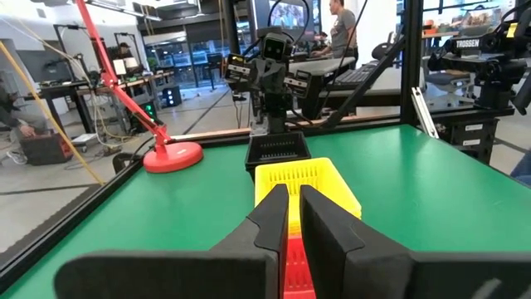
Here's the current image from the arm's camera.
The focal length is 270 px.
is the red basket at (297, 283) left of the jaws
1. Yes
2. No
2
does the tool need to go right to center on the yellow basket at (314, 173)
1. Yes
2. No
1
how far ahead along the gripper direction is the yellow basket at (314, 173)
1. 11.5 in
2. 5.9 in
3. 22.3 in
1
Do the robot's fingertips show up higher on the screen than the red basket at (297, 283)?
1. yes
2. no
1
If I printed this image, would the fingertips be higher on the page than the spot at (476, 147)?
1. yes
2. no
2
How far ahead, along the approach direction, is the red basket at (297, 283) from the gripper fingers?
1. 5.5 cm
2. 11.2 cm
2
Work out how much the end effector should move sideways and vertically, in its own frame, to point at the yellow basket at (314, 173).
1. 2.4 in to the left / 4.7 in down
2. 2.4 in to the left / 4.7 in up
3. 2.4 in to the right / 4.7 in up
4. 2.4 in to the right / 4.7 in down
4
